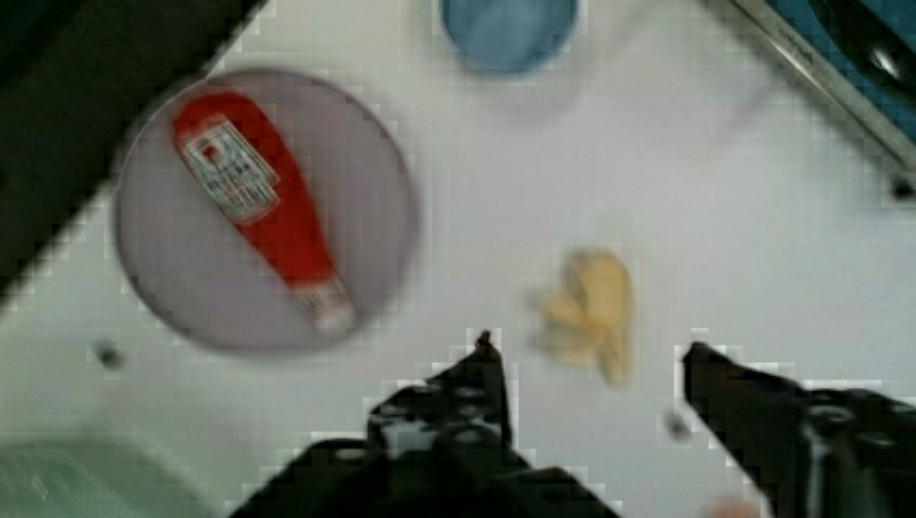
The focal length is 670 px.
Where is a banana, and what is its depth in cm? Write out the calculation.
Location: (593, 309)
Opposite edges: (584, 360), (588, 252)
Span in pixels = √((588 - 584)² + (360 - 252)²) = 108 px
Actual span ≈ 9.2 cm
Distance from the camera = focal length × actual span / span in pixels = 670 × 9.2 / 108 = 57.1 cm
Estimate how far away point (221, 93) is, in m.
0.541
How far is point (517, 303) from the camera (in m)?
0.568
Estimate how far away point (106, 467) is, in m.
0.571
